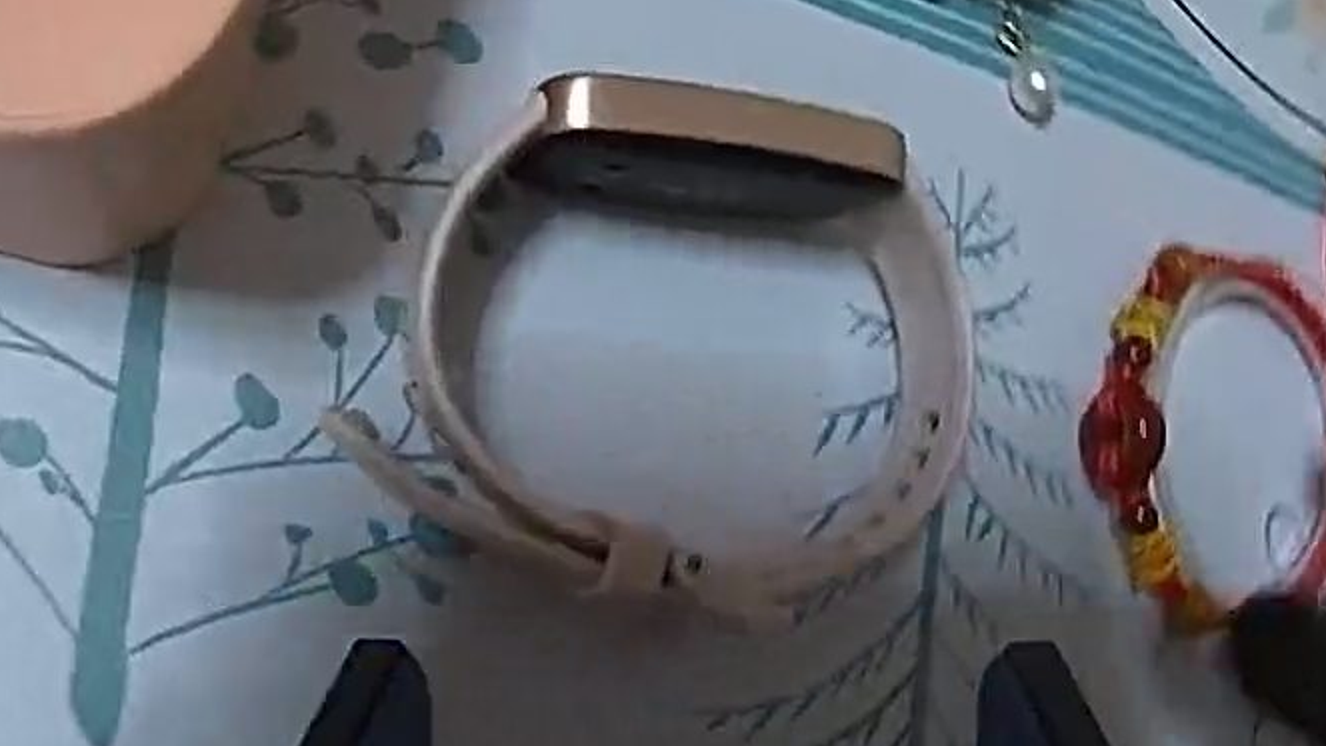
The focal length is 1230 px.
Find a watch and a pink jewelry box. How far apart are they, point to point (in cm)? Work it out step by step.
Watch: at (645, 149), depth ≈ 13.0 cm
Pink jewelry box: at (55, 121), depth ≈ 8.3 cm
Gap across the image ≈ 4.3 cm
Depth gap = 13.0 - 8.3 = 4.7 cm
Total distance = sqrt(gap across the image^2 + depth gap^2) = sqrt(4.3^2 + 4.7^2) = 6.4 cm
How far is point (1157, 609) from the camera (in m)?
0.17
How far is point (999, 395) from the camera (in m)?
0.17
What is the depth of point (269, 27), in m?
0.14
